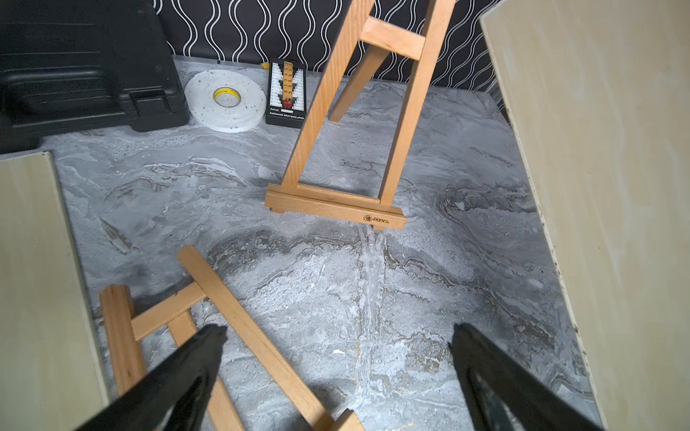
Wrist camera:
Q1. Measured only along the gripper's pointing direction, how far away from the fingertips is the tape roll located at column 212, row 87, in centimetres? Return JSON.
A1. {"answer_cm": 36.9}

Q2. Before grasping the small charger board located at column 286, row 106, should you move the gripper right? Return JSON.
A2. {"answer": false}

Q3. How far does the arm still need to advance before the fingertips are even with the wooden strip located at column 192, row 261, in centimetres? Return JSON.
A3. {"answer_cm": 14.2}

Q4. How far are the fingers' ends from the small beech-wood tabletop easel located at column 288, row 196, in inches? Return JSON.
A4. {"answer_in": 8.6}

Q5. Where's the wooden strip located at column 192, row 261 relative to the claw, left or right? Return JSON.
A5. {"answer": "left"}

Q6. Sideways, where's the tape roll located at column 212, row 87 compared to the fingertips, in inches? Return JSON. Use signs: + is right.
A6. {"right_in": -8.2}

